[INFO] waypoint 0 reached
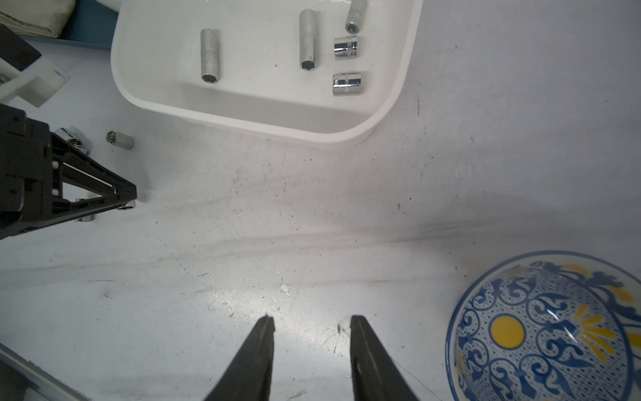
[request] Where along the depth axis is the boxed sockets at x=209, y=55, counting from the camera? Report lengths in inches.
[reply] 9.4
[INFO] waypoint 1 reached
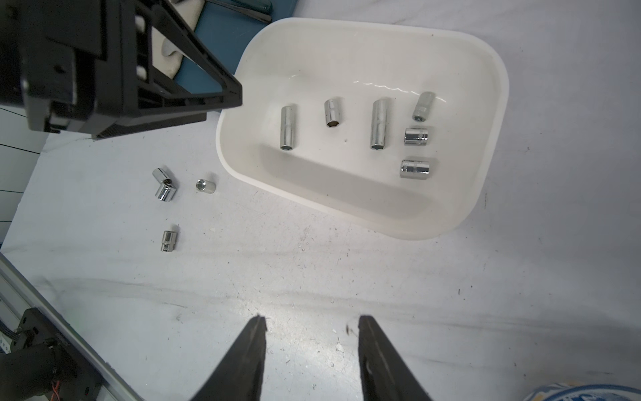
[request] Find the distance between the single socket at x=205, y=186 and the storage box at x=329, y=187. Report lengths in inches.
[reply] 6.5
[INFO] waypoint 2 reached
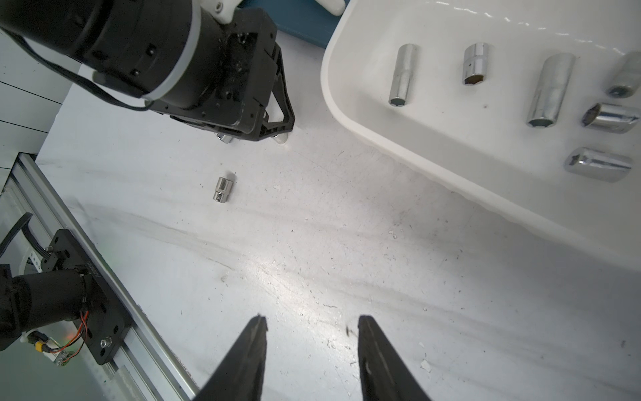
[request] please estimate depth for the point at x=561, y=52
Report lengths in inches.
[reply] 7.1
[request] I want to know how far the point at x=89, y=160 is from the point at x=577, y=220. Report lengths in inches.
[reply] 23.2
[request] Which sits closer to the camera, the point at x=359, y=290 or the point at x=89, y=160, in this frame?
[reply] point at x=359, y=290
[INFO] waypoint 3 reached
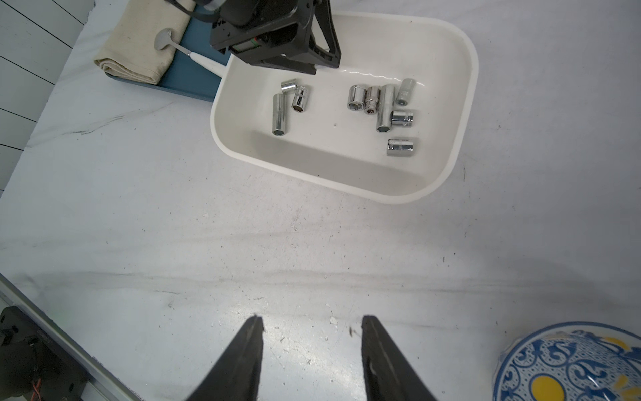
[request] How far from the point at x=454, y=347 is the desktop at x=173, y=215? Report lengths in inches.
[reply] 14.3
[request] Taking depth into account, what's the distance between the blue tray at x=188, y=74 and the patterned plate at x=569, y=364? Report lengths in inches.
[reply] 21.3
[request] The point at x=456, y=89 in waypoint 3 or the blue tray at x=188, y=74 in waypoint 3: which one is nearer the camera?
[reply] point at x=456, y=89 in waypoint 3
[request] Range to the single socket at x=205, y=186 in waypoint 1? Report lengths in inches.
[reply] 11.7
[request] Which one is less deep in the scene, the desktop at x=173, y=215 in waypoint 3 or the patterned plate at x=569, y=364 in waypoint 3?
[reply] patterned plate
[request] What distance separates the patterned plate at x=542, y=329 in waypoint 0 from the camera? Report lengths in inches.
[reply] 6.5
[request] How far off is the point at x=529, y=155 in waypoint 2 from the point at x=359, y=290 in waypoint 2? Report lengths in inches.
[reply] 6.9
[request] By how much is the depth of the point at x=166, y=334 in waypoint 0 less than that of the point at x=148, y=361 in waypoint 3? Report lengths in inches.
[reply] 1.9
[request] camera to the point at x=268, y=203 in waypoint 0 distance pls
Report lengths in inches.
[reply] 8.9
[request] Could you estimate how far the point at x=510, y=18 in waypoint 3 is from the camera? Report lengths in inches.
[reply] 10.1
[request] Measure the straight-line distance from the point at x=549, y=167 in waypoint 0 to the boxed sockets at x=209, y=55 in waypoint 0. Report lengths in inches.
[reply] 13.0
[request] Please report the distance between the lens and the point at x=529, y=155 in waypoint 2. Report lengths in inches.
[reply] 7.1
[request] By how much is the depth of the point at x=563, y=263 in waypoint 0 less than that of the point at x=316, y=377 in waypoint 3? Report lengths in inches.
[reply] 3.9
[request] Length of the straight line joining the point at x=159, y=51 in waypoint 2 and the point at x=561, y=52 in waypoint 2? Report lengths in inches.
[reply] 11.2
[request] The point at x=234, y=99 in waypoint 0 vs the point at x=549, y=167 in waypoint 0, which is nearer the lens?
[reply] point at x=549, y=167 in waypoint 0
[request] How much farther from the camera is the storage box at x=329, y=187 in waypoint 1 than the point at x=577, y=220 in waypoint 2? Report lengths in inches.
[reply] 3.7
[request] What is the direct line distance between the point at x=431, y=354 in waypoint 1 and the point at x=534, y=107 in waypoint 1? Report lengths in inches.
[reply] 9.5
